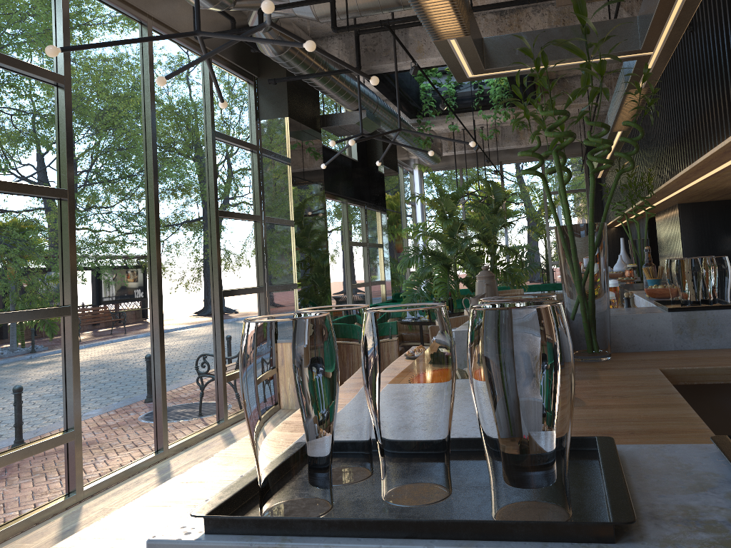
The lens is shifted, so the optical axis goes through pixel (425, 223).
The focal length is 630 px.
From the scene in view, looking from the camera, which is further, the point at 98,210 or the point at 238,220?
the point at 238,220

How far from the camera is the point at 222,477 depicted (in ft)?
4.23

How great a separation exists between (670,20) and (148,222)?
4.50m

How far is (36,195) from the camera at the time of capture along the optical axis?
13.7ft

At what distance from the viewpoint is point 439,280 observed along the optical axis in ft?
34.6

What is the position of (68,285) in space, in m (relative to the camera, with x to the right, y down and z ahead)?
(-2.49, 0.43, 4.41)

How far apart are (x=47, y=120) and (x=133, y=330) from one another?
1.75 meters

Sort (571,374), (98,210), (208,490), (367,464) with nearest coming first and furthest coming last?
1. (571,374)
2. (367,464)
3. (208,490)
4. (98,210)

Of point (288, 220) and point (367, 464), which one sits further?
point (288, 220)

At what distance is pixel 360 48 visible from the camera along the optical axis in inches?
314

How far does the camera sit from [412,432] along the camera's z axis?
66cm

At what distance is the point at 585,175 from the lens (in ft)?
47.9

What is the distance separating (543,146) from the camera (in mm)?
14783

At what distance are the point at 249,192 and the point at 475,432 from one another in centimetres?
662

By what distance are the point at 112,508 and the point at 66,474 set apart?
442 mm

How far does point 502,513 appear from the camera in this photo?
1.96 feet

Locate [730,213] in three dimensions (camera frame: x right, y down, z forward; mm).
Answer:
(3865, -122, 8040)

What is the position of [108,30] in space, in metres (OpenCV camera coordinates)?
(-2.55, -1.55, 5.08)

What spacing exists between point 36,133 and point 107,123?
2.40 feet

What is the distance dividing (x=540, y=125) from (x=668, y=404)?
1345 mm

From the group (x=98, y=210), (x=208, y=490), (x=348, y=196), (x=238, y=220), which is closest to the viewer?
(x=208, y=490)

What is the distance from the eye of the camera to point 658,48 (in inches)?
107

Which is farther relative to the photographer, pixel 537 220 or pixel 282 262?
pixel 537 220
